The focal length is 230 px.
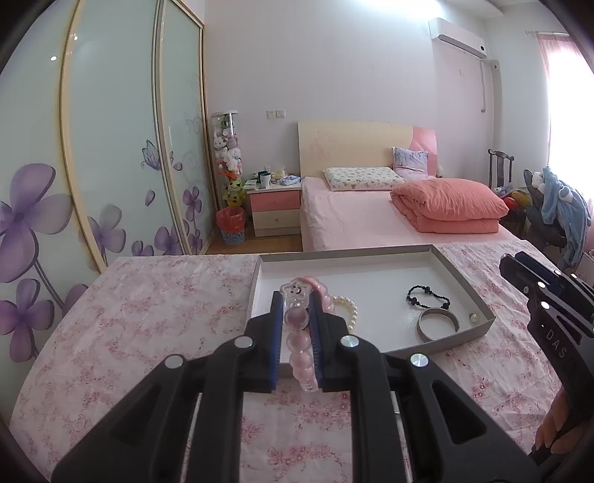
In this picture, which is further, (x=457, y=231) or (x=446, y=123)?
(x=446, y=123)

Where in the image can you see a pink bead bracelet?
(297, 334)

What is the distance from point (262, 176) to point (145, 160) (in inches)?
43.53

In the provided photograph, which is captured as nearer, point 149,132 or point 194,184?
point 149,132

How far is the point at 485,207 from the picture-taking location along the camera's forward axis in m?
1.00

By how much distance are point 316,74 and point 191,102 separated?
1.19 m

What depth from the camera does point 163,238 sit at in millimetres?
1304

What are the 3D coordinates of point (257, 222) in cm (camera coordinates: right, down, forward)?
(-35.0, -18.1, 206.5)

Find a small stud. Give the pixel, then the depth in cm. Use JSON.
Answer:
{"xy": [473, 317], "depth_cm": 24.6}

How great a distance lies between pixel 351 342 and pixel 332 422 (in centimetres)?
17.3

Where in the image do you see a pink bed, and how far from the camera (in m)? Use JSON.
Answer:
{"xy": [353, 219], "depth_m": 1.319}

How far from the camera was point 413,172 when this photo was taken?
77.05 inches

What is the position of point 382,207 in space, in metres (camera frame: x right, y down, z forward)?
(0.587, -0.235, 1.462)

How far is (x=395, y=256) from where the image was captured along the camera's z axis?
0.39 meters

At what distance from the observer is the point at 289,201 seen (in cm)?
197.7

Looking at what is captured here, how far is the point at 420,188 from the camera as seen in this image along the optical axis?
1194 mm

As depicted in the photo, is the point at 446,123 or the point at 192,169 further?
the point at 446,123

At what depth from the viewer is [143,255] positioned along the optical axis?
42.11 inches

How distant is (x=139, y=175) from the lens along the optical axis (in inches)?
40.38

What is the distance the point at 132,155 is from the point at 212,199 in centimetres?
125.7

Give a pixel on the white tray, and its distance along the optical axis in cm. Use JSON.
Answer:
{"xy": [443, 262], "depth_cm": 35.0}
